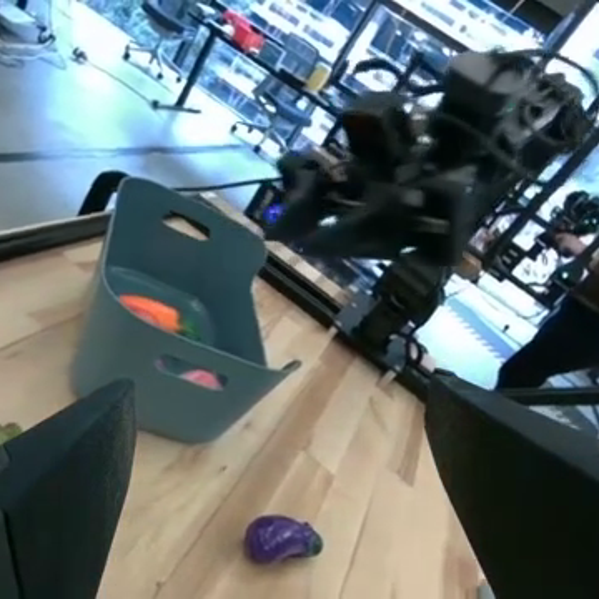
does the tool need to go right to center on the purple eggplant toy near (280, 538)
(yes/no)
Yes.
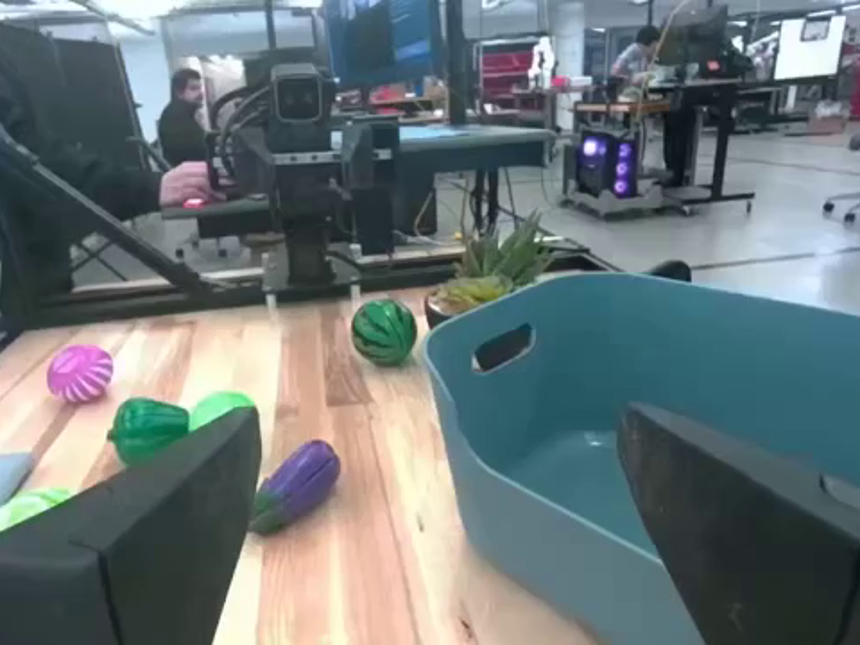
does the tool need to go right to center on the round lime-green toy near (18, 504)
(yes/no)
No.
